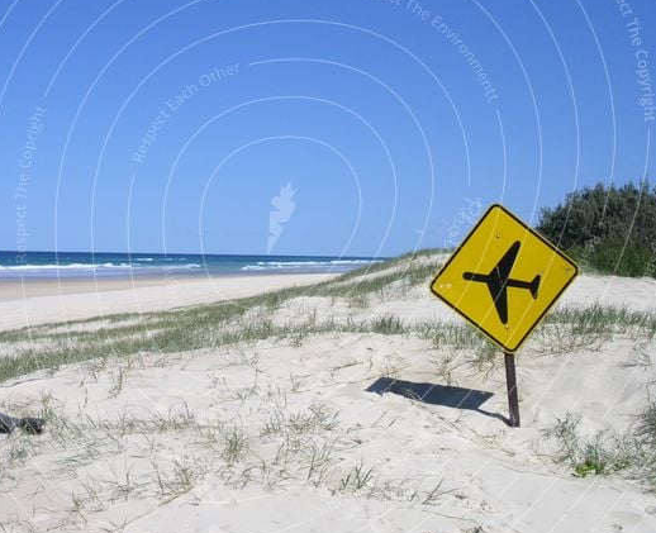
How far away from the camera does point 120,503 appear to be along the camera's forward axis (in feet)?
15.0

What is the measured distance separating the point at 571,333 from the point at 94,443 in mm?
4819

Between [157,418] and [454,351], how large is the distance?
10.4ft

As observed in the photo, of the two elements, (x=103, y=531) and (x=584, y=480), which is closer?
(x=103, y=531)

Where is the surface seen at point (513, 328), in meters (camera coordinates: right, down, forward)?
(1.57, 0.53, 6.41)

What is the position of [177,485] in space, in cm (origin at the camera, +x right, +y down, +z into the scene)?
(-97, 142, 476)

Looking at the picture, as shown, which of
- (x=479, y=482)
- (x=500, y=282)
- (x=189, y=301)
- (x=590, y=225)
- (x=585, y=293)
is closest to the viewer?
(x=479, y=482)

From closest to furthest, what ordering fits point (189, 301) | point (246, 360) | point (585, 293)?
point (246, 360)
point (585, 293)
point (189, 301)

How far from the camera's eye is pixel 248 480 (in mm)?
4874

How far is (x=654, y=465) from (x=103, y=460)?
393 cm

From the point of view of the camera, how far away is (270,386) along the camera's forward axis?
279 inches

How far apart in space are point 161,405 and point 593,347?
4189 millimetres

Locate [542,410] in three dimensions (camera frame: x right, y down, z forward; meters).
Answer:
(1.84, 1.24, 6.53)

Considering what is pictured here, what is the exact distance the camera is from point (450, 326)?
9.41m

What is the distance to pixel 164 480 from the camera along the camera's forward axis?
4881 mm

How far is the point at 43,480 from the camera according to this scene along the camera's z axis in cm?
497

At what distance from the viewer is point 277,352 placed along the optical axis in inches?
330

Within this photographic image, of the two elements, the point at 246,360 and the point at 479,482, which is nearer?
the point at 479,482

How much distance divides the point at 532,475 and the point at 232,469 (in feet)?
6.82

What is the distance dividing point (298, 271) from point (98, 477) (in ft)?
211

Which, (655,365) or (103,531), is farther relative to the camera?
(655,365)

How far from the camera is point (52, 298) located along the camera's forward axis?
38.3 m

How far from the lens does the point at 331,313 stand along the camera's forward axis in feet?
42.2
